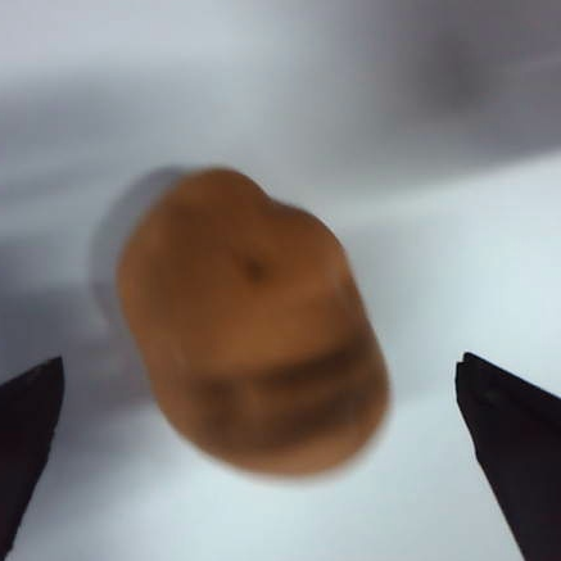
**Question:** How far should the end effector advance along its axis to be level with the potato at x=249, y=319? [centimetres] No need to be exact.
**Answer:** 3 centimetres.

